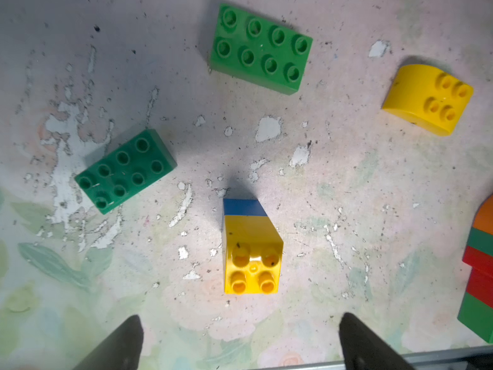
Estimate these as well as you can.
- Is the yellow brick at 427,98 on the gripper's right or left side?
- right
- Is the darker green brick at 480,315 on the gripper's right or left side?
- right
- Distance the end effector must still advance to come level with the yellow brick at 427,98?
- about 0.112m
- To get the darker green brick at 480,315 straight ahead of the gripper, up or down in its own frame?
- down
